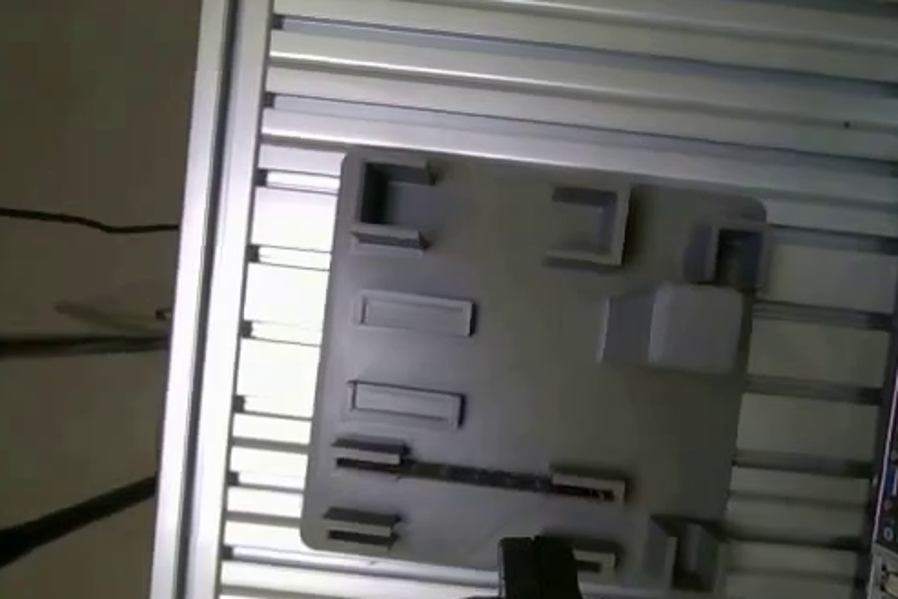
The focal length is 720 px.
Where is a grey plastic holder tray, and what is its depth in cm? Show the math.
Location: (530, 375)
Opposite edges: (323, 346), (740, 394)
Span in the image = √((740 − 323)² + (394 − 346)²) = 420 px
Physical span ≈ 21.5 cm
Distance from the camera = focal length × physical span / span in the image = 720 × 21.5 / 420 = 36.9 cm
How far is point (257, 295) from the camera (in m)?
0.374
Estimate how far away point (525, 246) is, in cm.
36.5
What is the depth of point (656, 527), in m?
0.358
